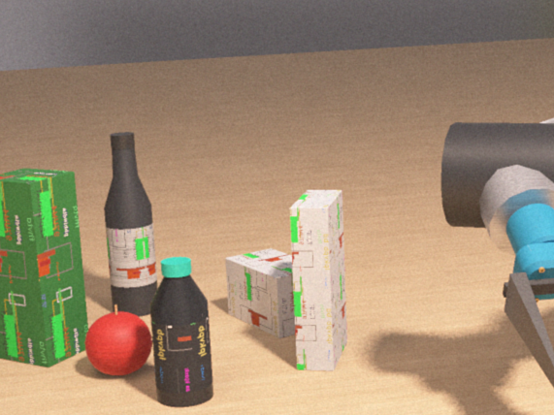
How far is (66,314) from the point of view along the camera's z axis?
3.975 ft

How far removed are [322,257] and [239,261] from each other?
8.75 inches

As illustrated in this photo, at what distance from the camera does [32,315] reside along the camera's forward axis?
1.188m

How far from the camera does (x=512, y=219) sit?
2.954 feet

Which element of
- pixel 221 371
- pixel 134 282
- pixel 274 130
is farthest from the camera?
pixel 274 130

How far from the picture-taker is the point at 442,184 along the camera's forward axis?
94.6 cm

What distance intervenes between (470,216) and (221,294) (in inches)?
21.78

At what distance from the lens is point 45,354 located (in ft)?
3.907

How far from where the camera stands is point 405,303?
135.6 centimetres

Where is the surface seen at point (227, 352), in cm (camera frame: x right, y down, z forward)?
(-5.6, 16.5, 121.3)

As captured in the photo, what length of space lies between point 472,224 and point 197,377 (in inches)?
12.35

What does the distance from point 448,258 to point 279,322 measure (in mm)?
405

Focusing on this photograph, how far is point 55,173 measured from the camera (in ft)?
3.939

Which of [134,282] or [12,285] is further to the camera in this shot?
[134,282]

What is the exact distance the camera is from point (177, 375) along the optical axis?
105.6 centimetres

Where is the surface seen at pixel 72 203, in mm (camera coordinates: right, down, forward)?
(-230, -5, 1207)
